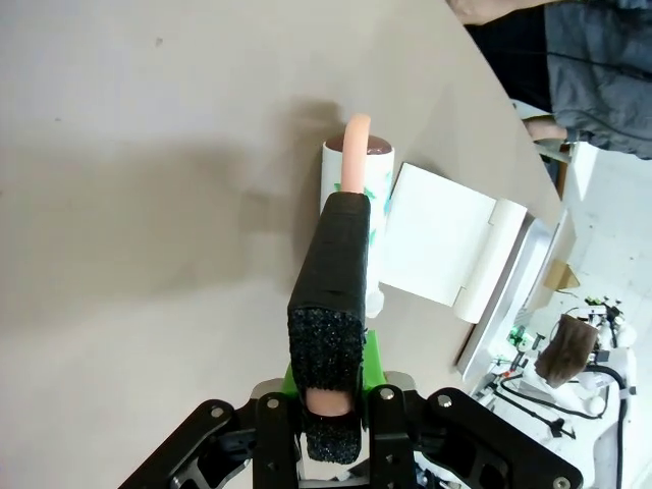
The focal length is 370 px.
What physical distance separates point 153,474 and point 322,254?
80 millimetres

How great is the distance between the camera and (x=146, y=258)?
172 millimetres

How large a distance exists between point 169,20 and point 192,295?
0.15 meters

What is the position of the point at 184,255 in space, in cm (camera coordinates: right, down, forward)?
(-8.0, -0.4, 18.8)

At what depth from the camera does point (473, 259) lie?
0.982ft

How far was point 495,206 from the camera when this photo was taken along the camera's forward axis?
287 millimetres

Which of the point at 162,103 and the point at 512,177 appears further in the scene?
the point at 512,177

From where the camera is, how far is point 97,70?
0.382 ft

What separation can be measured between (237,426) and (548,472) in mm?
86

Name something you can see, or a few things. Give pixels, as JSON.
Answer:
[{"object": "lint roller", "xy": [359, 178]}]

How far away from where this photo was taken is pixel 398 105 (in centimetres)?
25.7

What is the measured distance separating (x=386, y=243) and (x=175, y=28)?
0.752 ft

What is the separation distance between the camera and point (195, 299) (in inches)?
8.04

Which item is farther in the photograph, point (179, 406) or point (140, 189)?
point (179, 406)

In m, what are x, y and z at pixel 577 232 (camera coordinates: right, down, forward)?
(2.630, -0.331, 3.370)

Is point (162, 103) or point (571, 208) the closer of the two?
point (162, 103)

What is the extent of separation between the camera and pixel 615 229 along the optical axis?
3040 millimetres

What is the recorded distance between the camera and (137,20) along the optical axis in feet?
0.38
